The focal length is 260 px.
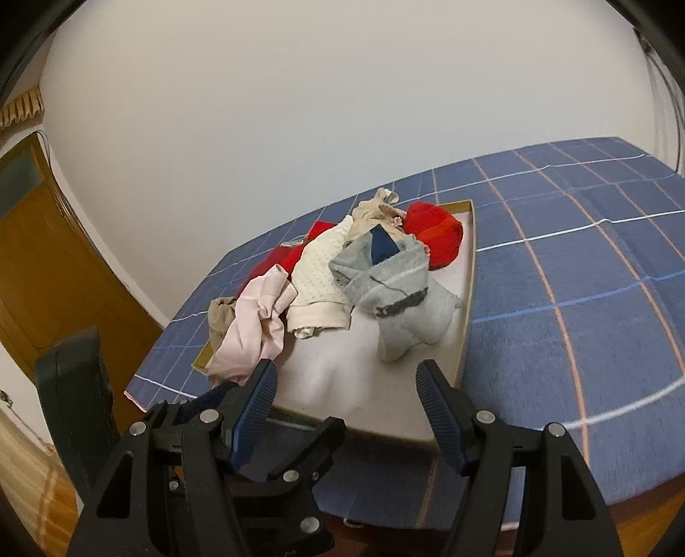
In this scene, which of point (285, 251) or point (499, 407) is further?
point (285, 251)

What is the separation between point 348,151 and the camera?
1.821 ft

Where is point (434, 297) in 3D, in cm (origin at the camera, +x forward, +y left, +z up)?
(19.5, -6.6, -0.3)

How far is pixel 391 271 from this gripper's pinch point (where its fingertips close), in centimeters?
8.2

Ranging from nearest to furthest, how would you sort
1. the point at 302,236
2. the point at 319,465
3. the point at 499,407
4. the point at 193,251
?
1. the point at 319,465
2. the point at 499,407
3. the point at 302,236
4. the point at 193,251

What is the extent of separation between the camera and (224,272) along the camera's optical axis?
683mm

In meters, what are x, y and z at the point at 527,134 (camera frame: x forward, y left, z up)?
(0.405, -0.394, 0.350)

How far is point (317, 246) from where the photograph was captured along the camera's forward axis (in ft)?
0.919

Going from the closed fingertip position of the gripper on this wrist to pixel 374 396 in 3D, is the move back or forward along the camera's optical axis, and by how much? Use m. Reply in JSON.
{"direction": "forward", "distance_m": 0.067}

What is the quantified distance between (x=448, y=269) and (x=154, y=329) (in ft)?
5.584

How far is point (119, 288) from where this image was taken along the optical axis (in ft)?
3.752

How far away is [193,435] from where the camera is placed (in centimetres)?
6.1

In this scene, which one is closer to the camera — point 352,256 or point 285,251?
point 352,256

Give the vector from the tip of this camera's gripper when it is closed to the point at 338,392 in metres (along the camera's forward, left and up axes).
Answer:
(0.087, 0.009, -0.048)

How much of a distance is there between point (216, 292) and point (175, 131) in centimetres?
52.5

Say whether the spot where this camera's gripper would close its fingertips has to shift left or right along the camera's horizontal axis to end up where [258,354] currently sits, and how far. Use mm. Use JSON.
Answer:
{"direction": "left", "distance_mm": 81}

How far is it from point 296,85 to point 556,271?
60.3cm

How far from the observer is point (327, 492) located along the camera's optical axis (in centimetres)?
15.0

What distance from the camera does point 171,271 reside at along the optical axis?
102.2cm

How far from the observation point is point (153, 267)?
103.2 centimetres

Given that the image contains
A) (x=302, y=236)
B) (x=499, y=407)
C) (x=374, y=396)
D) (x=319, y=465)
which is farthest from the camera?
(x=302, y=236)

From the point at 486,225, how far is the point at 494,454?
1.020ft

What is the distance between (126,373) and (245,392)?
168.6 cm

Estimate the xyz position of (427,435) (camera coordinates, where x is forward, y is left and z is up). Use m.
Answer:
(0.152, -0.053, -0.093)

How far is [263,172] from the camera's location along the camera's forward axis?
0.631 meters

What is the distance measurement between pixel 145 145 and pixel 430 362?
3.347ft

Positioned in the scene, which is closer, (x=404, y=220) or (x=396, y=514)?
(x=396, y=514)
